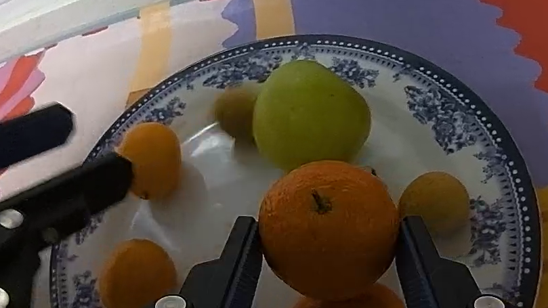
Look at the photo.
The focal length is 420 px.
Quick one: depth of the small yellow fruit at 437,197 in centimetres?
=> 14.9 cm
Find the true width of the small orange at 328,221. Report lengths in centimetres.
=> 3.7 cm
